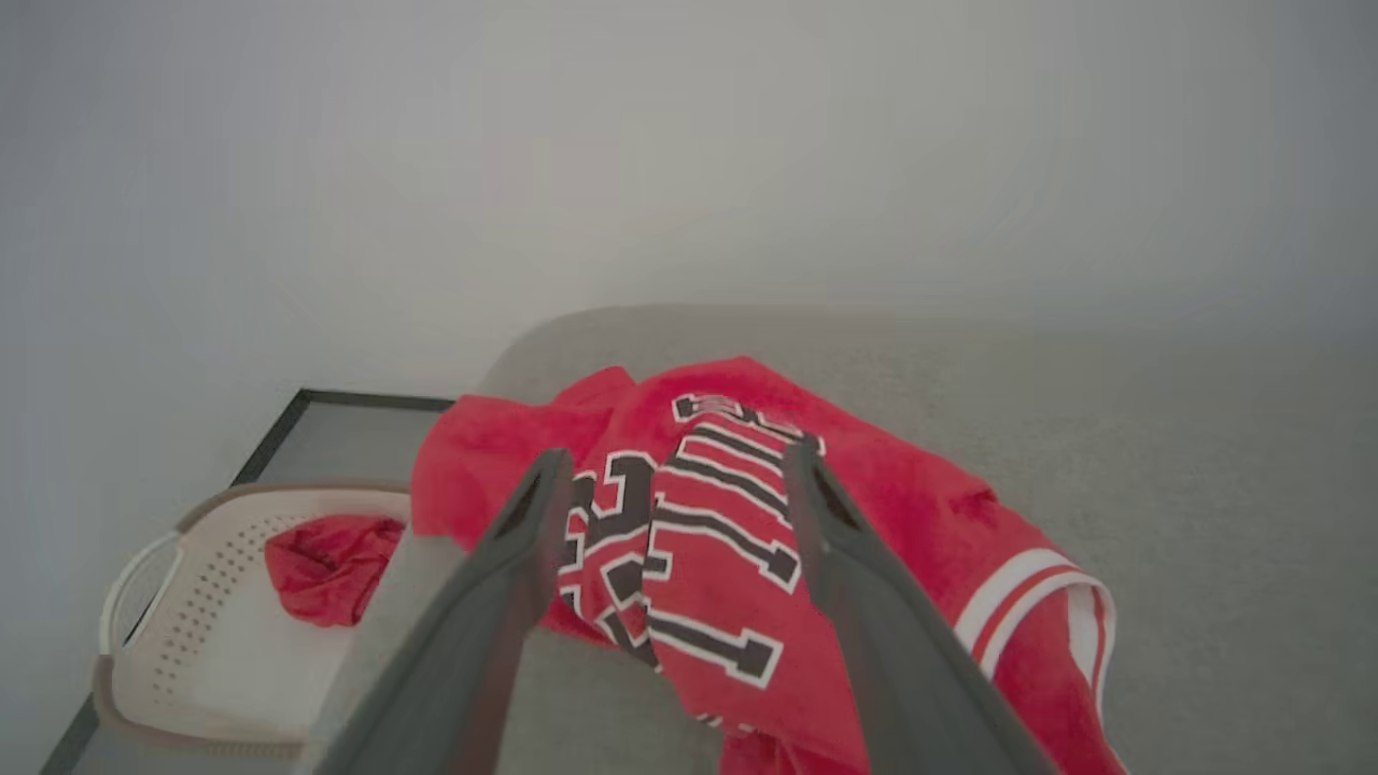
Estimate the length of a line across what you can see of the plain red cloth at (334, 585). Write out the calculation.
Actual size ≈ 11.3 cm
Edge pixels: (334, 515), (334, 626)
Size in the image = 626 − 515 = 111 px
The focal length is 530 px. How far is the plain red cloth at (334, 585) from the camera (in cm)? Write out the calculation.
Distance from the camera = focal length × actual size ÷ size in the image = 530 × 11.3 ÷ 111 = 54.0 cm
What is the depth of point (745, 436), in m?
0.206
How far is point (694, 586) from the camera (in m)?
0.160
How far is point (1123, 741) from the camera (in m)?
0.195
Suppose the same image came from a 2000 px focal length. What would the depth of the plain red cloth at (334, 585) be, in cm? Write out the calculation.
Distance from the camera = focal length × actual size ÷ size in the image = 2000 × 11.3 ÷ 111 = 203.6 cm
